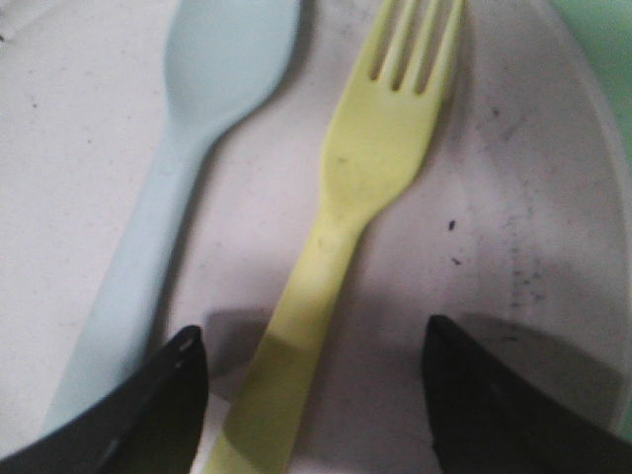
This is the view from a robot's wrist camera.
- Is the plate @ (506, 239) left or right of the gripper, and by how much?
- Just about 45 mm right.
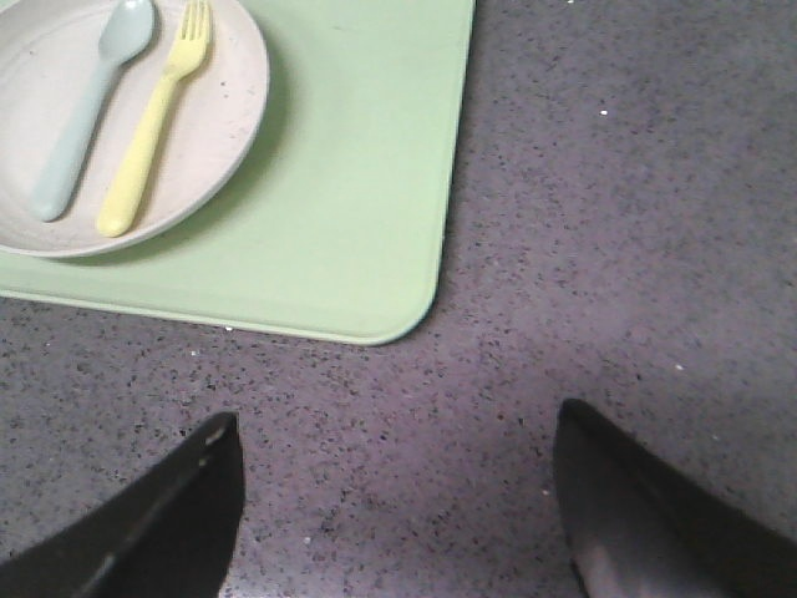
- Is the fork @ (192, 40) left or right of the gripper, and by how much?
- Just about 130 mm left.
